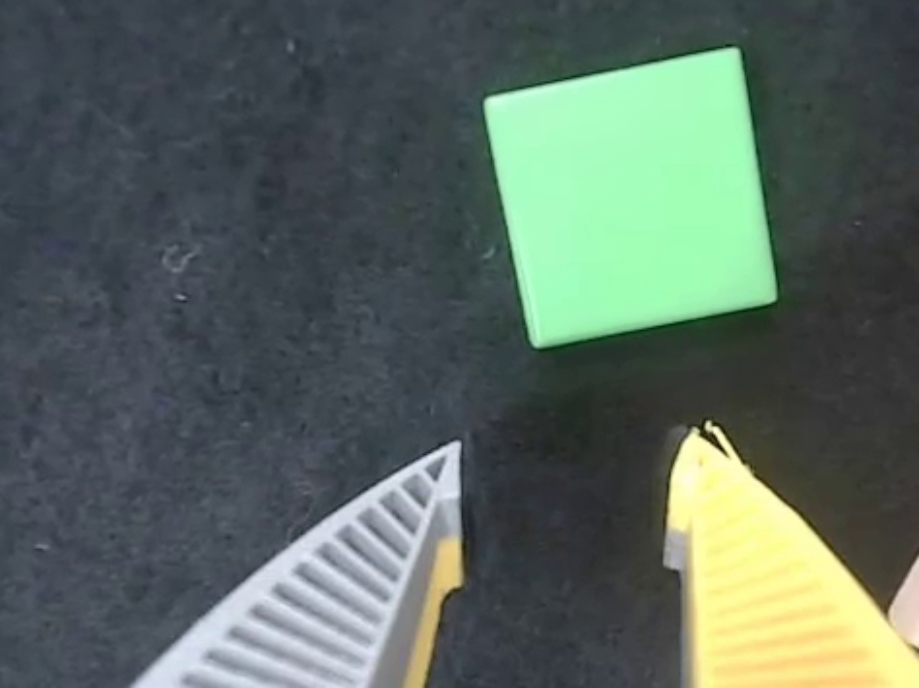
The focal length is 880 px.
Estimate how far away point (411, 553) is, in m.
0.10
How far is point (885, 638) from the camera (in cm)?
8.8
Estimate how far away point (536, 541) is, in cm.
14.0
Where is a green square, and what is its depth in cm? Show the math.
Pixel: (631, 192)
Endpoints: (609, 71), (660, 326)
Size in pixels = sqrt((660 - 609)^2 + (326 - 71)^2) = 260 px
True size ≈ 3.5 cm
Depth = focal length * true size / size in pixels = 880 * 3.5 / 260 = 11.8 cm
